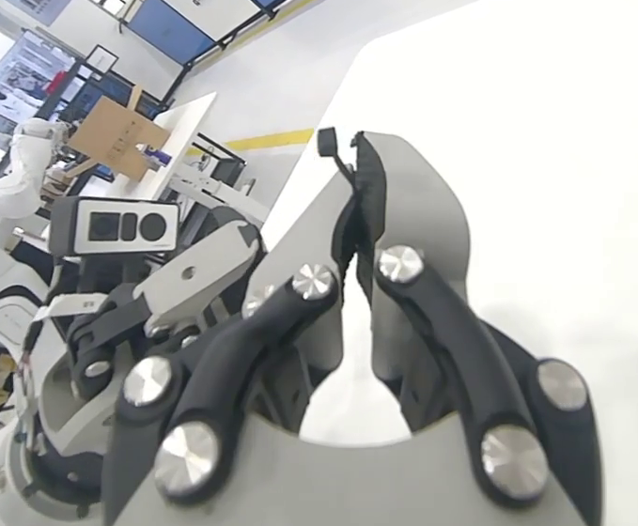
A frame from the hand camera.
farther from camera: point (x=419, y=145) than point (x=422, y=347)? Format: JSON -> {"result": true}
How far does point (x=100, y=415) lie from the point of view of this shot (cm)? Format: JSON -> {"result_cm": 20.1}
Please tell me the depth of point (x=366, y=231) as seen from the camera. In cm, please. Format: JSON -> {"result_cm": 11.4}
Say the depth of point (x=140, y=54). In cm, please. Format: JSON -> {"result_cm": 478.2}
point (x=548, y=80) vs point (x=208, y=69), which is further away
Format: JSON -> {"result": "point (x=208, y=69)"}
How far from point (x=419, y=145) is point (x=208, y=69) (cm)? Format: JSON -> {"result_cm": 528.6}
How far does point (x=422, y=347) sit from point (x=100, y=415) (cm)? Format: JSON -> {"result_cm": 15.9}
